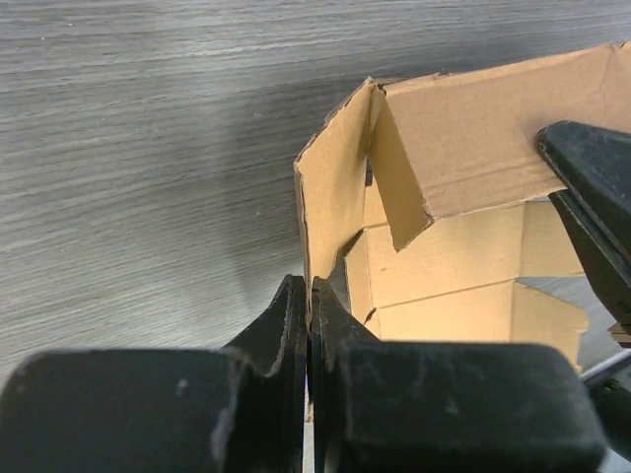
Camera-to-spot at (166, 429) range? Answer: 30mm
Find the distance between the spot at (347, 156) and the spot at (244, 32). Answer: 78mm
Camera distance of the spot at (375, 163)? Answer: 185mm
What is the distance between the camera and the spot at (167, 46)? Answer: 168mm
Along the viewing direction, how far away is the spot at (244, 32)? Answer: 179mm
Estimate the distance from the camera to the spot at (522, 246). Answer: 273mm
